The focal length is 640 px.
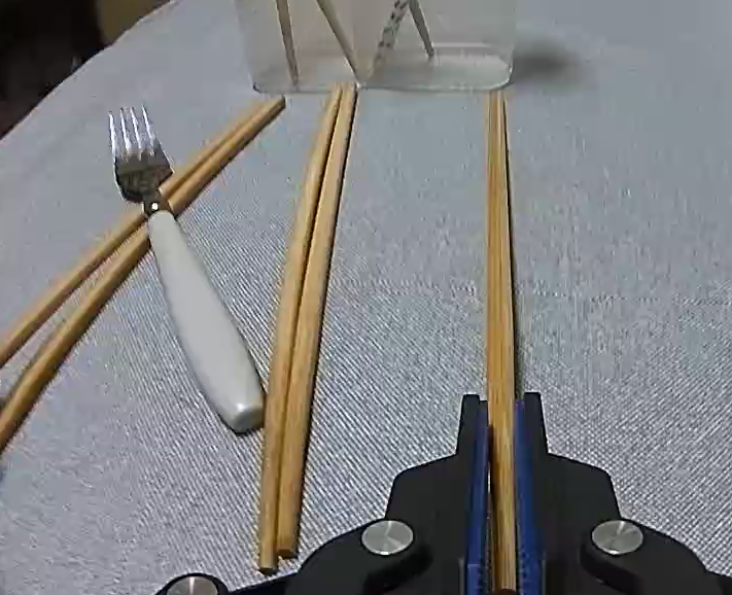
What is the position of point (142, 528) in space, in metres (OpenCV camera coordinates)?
(-0.057, 0.056, 0.143)

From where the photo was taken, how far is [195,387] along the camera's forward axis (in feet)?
0.574

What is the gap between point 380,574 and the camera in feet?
0.253

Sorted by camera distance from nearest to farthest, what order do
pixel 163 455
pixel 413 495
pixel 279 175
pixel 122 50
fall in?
pixel 413 495, pixel 163 455, pixel 279 175, pixel 122 50

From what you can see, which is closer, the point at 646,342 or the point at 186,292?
the point at 646,342

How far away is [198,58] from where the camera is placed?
382mm

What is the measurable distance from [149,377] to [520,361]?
0.353 ft

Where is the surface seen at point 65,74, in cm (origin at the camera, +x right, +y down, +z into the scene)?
(-49.0, -33.3, 87.3)

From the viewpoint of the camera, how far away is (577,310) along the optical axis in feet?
0.574

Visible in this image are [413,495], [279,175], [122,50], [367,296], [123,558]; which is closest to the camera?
[413,495]

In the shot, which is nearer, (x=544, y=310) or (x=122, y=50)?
(x=544, y=310)

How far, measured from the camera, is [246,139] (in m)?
0.283

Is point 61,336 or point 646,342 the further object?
point 61,336

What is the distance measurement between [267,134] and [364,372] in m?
0.157

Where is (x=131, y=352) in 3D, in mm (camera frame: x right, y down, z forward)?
(-75, 18, 189)

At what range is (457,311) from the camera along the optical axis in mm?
183

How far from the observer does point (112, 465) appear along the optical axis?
6.22 inches

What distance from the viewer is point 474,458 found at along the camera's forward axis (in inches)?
4.10

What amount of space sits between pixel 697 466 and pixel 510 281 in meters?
0.081

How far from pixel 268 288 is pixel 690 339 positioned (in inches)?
5.12

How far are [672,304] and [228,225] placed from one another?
157 mm

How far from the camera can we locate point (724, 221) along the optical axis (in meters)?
0.193

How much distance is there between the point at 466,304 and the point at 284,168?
11.4cm
